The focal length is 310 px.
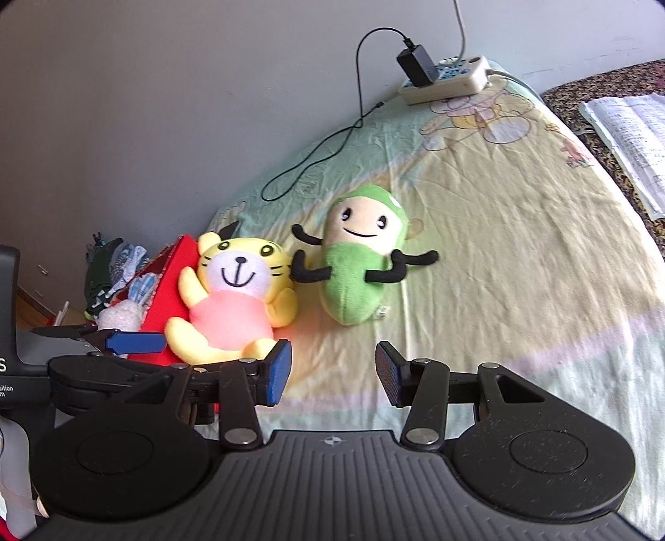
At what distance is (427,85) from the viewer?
43.3 cm

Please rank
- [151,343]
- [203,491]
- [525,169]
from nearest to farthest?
[203,491] → [151,343] → [525,169]

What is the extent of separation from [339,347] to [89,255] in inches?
50.82

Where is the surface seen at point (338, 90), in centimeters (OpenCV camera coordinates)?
(0.6, -37.5, 56.9)

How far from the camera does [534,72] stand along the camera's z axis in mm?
454

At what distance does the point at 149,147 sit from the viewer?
68.7 cm

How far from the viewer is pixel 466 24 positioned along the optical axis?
1.364 feet

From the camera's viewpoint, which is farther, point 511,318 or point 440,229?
point 440,229

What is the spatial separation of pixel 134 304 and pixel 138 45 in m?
0.597

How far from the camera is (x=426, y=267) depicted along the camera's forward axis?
0.276 metres

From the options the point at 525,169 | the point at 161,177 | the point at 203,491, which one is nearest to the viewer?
the point at 203,491

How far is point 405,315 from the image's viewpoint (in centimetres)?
26.0

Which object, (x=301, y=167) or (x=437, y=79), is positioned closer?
(x=437, y=79)

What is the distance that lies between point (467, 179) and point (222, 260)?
0.285 meters

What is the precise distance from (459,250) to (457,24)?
497 mm

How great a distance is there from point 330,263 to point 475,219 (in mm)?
143

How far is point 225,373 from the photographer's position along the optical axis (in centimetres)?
8.5

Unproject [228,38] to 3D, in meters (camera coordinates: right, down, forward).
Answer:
(-0.218, -0.476, 0.477)

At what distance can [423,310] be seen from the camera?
0.251 metres

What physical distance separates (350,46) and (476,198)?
0.435 m

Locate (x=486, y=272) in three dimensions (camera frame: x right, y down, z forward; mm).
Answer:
(123, 1, 232)

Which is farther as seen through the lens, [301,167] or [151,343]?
[301,167]

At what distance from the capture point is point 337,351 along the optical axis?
0.919ft
